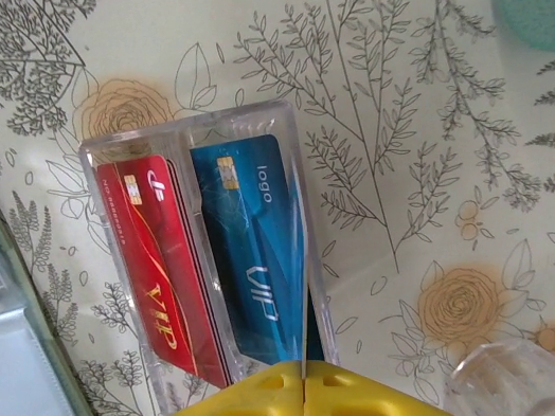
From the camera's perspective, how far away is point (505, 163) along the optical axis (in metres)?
0.184

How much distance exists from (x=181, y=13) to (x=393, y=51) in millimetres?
87

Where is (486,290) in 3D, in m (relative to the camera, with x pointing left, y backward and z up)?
(-0.103, -0.196, -0.041)

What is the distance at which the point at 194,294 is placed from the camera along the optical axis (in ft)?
0.464

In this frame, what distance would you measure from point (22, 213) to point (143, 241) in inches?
2.52

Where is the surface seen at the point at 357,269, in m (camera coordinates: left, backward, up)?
(-0.037, -0.191, -0.029)

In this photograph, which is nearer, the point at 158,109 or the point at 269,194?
the point at 269,194

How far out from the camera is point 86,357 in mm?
193

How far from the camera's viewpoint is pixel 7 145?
0.570 ft

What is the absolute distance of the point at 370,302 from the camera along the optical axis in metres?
0.195

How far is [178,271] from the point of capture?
0.144 meters

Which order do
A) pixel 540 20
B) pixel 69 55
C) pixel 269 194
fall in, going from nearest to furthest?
pixel 269 194, pixel 540 20, pixel 69 55

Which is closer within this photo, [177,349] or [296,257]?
[296,257]

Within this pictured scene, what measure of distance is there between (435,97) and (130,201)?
0.435 feet

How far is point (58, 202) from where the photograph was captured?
179 millimetres

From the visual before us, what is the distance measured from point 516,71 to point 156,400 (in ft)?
0.739

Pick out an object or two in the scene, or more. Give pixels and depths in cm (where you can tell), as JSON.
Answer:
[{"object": "credit cards", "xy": [247, 245], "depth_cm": 12.9}, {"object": "clear shiny plastic tray", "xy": [190, 128]}]

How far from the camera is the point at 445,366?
0.667 ft
